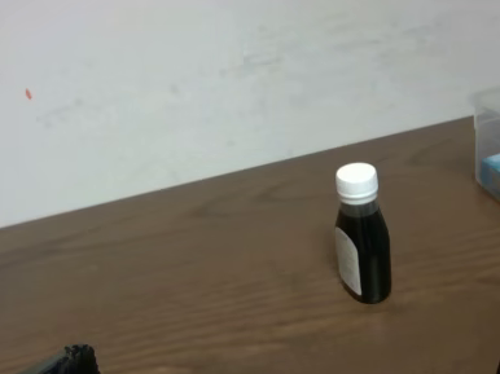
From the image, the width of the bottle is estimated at 0.039 m.
